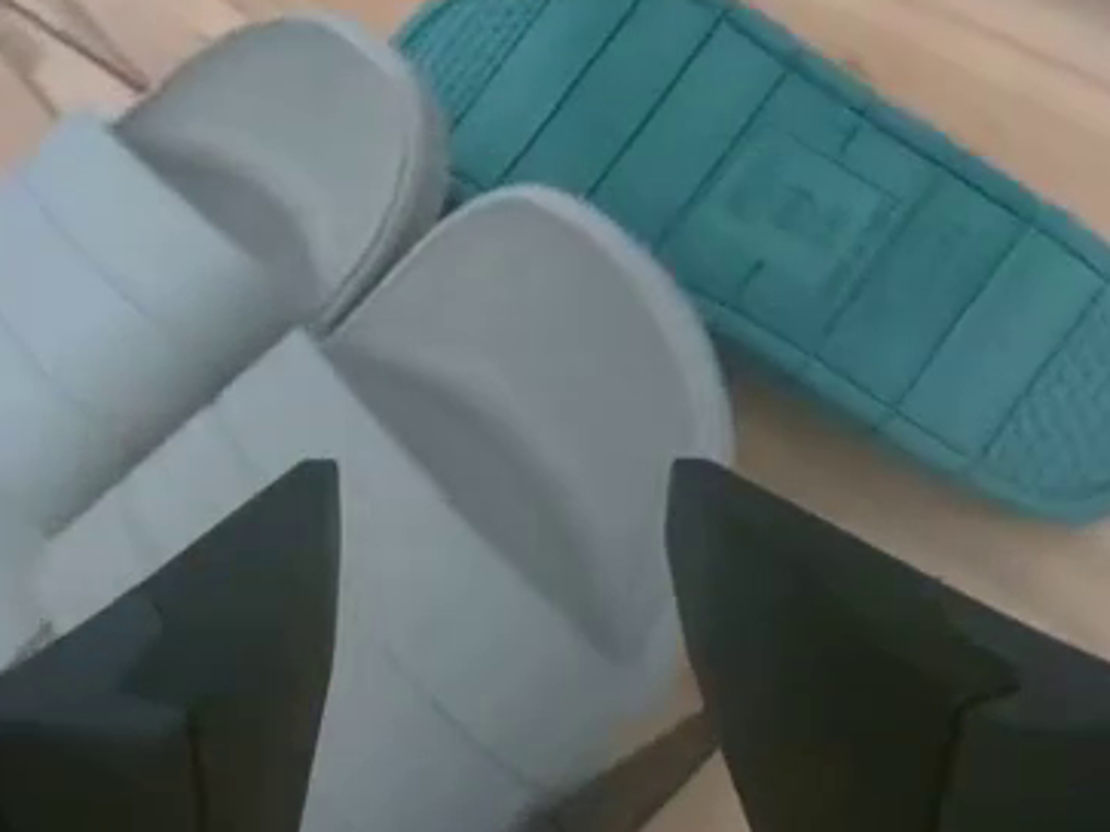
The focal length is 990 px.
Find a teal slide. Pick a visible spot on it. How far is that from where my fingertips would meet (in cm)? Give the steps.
Where the fingertips would meet: pixel (519, 490), depth ≈ 10.9 cm
Teal slide: pixel (882, 270), depth ≈ 27.8 cm
Forward = object depth − fingertip depth = 27.8 − 10.9 = 16.9 cm
Right of the fingertips ≈ 11.9 cm
Down from the fingertips ≈ -3.3 cm
Straight-line distance = √(forward² + right² + down²) = √(16.9² + 11.9² + (-3.3)²) = 20.9 cm
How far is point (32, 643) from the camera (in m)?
0.238
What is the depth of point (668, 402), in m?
0.182
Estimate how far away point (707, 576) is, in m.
0.093
